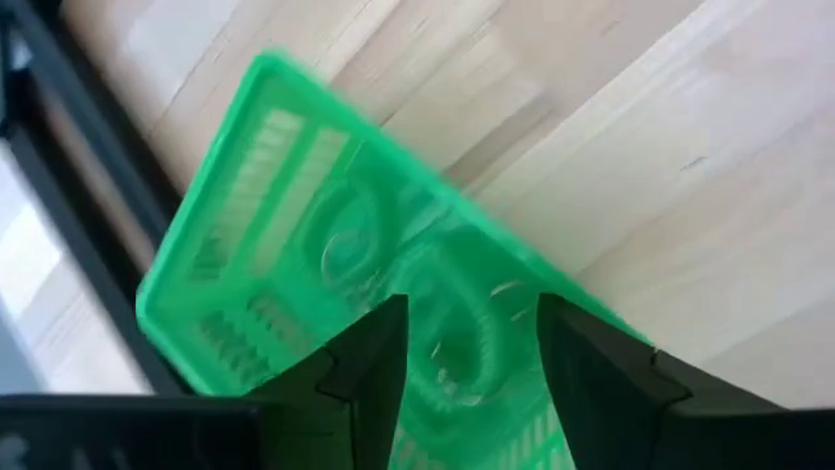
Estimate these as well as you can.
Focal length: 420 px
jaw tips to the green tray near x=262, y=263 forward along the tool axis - 8 cm
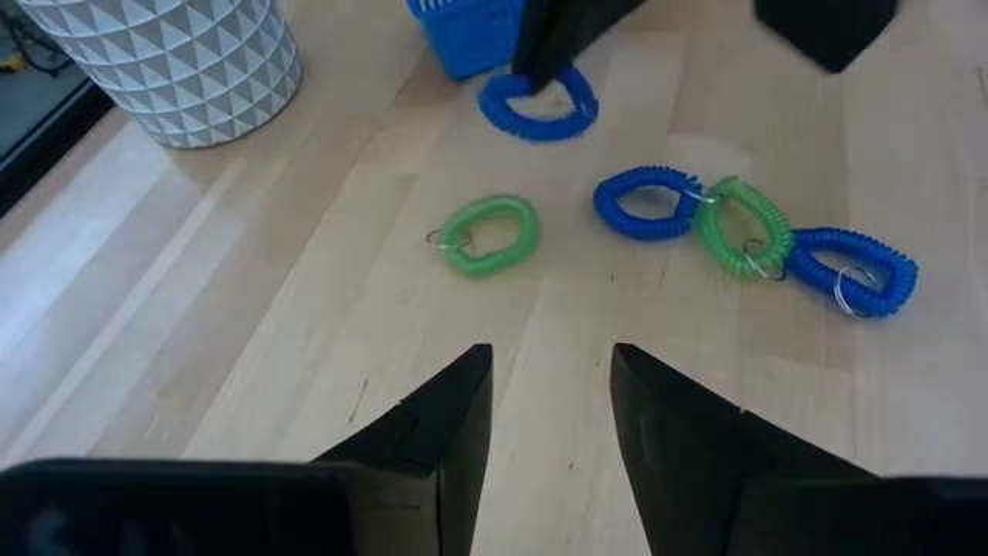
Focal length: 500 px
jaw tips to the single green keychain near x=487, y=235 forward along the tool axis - 17 cm
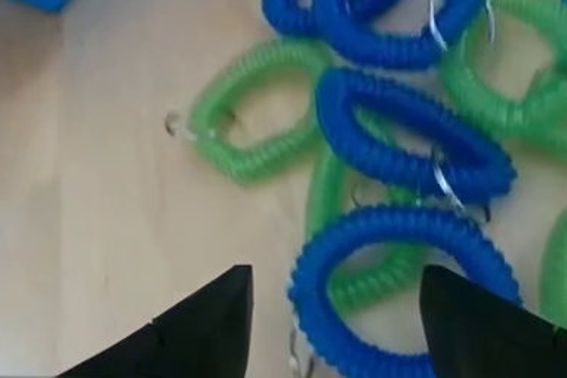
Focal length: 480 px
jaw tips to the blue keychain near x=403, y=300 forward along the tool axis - 2 cm
